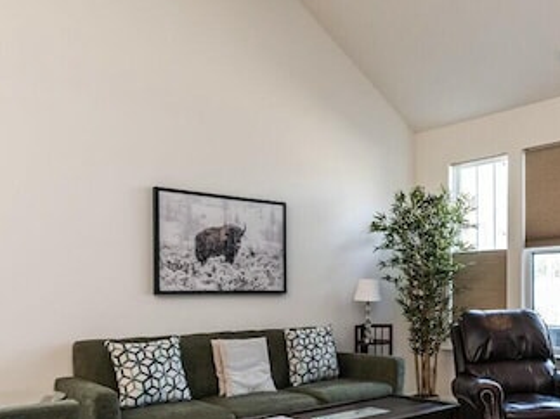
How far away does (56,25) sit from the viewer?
4.25 metres

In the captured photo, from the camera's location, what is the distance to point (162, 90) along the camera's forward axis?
15.1 feet

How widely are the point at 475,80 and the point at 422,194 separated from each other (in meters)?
1.08

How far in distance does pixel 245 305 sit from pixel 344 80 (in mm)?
2298

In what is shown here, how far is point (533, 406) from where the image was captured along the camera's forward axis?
3.29m

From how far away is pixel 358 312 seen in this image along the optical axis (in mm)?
5411

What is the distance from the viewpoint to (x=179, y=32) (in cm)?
473

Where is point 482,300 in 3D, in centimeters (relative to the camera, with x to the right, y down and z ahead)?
(187, 84, 521)

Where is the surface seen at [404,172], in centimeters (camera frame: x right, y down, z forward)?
(128, -38, 598)

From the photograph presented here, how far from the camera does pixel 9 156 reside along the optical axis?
158 inches

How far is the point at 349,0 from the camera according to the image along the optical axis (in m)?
5.11

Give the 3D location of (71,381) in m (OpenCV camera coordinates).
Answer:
(-1.21, 1.04, 3.70)

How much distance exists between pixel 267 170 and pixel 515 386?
2.60m

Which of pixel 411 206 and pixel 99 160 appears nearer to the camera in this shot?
pixel 99 160

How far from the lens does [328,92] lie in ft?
18.0

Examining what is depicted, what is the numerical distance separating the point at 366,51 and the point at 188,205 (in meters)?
2.22

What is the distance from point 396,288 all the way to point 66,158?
3.06 metres

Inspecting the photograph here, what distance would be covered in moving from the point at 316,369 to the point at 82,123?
2386 mm

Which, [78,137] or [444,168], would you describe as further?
[444,168]

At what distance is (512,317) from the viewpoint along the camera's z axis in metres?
4.07

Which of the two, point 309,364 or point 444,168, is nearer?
point 309,364
